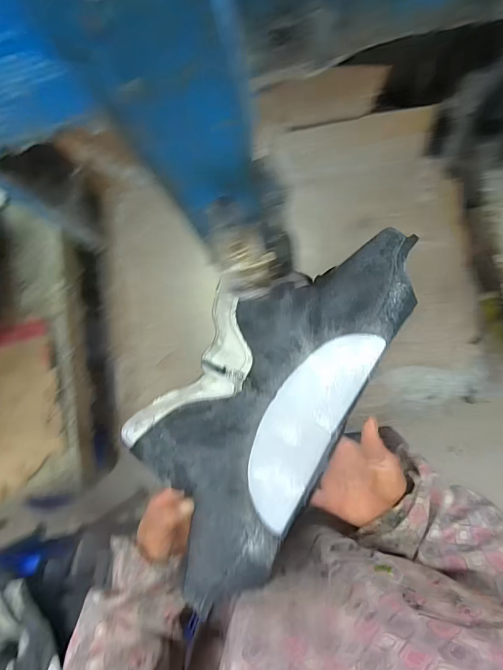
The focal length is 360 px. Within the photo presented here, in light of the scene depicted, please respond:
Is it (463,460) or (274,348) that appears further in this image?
(463,460)

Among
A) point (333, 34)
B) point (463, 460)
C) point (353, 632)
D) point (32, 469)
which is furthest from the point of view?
point (463, 460)

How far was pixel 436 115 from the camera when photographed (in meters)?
0.554

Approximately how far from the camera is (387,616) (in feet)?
0.768

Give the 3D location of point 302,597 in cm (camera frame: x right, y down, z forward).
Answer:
(4.0, 20.4, 28.3)

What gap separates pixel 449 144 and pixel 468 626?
60.6cm

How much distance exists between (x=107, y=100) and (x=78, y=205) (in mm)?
532

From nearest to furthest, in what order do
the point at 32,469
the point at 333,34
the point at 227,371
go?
the point at 333,34 → the point at 227,371 → the point at 32,469

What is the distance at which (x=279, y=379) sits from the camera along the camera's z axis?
0.413 meters

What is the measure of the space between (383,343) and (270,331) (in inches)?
4.98

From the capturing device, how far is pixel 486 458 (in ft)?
3.707

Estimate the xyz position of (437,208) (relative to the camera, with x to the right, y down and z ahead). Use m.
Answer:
(0.316, -0.216, 0.618)

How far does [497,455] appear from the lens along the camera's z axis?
43.91 inches

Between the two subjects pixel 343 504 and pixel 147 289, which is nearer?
pixel 343 504

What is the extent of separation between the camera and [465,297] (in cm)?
59.6

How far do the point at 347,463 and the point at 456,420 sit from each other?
3.230 ft

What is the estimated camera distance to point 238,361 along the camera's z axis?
433 mm

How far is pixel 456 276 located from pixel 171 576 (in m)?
0.590

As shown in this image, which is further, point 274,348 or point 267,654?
point 274,348

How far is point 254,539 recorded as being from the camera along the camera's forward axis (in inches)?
12.98

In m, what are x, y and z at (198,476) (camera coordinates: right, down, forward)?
(-0.053, 0.142, 0.365)

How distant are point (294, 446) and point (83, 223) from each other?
52.5cm
